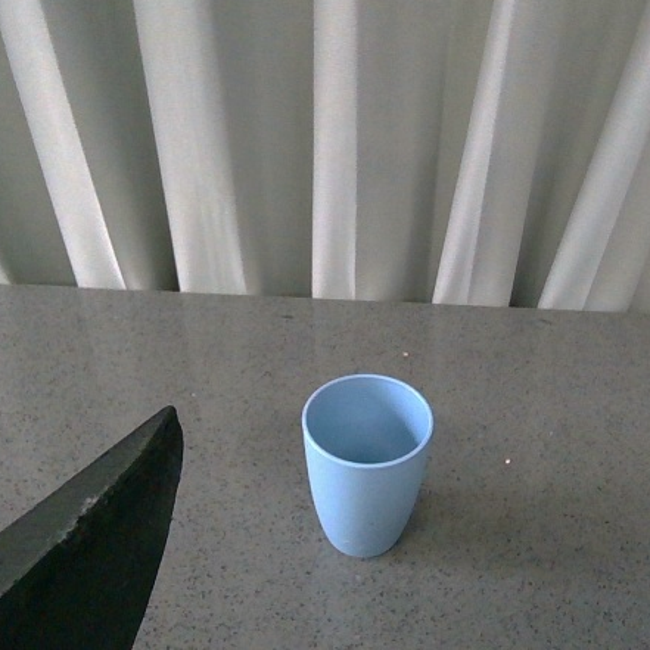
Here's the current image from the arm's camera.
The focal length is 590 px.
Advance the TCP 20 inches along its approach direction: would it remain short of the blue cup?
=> no
